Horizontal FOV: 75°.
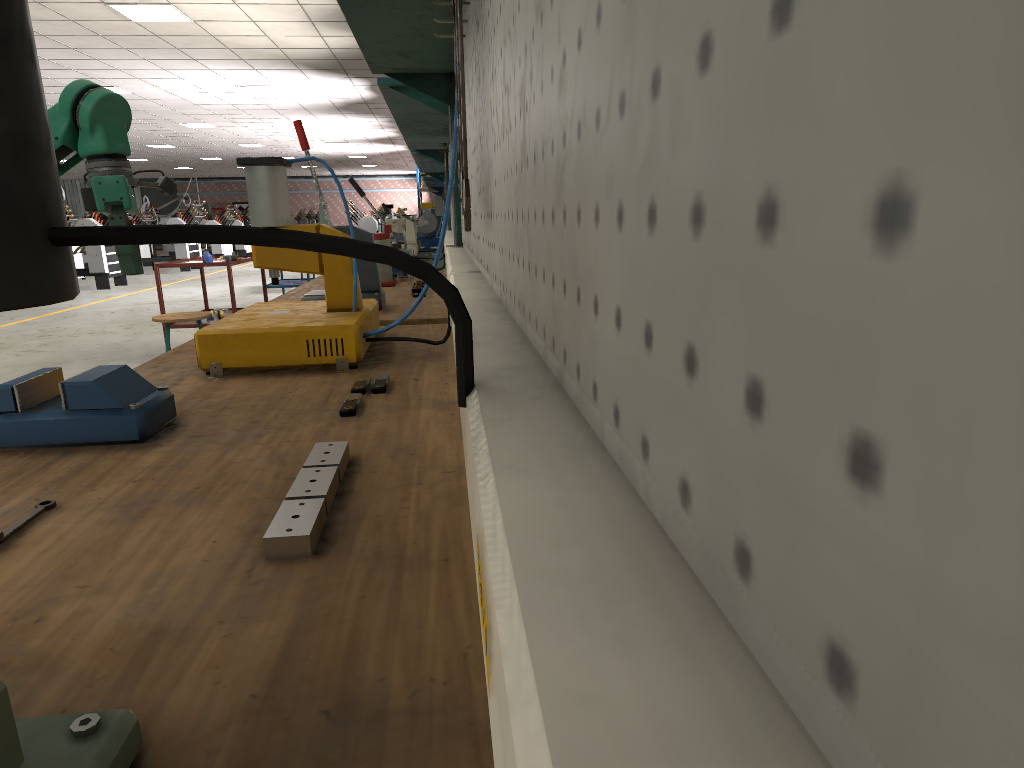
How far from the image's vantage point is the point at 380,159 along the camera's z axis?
24.260m

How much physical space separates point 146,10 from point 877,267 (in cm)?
824.4

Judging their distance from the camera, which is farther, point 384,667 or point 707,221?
point 384,667

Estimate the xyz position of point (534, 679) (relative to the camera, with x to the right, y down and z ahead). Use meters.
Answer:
(0.004, 0.054, 0.123)

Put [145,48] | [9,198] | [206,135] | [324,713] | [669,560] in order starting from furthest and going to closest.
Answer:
[206,135] → [145,48] → [324,713] → [9,198] → [669,560]

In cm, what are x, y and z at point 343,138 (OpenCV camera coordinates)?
(-442.3, -644.4, 1754.8)

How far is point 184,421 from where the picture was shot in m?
1.008

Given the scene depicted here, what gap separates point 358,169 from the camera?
29.070m

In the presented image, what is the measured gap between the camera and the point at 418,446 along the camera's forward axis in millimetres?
877

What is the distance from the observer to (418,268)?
0.316 meters

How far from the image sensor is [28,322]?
26.655 ft

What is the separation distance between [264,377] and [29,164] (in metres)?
1.024

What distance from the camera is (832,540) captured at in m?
0.092

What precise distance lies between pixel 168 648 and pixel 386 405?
61.8 cm

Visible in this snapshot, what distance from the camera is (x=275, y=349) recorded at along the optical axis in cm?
129.7

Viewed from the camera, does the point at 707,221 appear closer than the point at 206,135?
Yes

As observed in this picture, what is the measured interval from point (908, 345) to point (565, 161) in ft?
0.717

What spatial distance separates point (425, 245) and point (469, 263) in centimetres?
478.6

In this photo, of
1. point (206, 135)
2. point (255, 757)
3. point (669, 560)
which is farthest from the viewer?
point (206, 135)

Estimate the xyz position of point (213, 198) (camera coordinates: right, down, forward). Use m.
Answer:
(-14.426, -8.965, 32.307)

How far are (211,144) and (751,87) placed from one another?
21.026 m

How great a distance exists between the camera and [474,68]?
0.871 m
